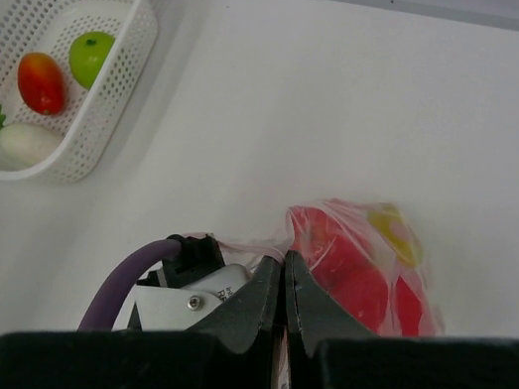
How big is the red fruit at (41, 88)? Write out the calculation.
True span ≈ 8.9 cm
Opposite edges: (41, 53), (41, 113)
Span in pixels = 113 - 53 = 60 px
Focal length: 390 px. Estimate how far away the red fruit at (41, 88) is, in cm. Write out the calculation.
Distance from the camera = focal length × true span / span in pixels = 390 × 8.9 / 60 = 57.9 cm
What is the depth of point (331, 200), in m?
0.460
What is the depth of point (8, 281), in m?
0.506
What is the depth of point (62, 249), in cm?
50.7
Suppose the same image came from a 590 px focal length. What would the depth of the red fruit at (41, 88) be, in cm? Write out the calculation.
Distance from the camera = focal length × true span / span in pixels = 590 × 8.9 / 60 = 87.5 cm
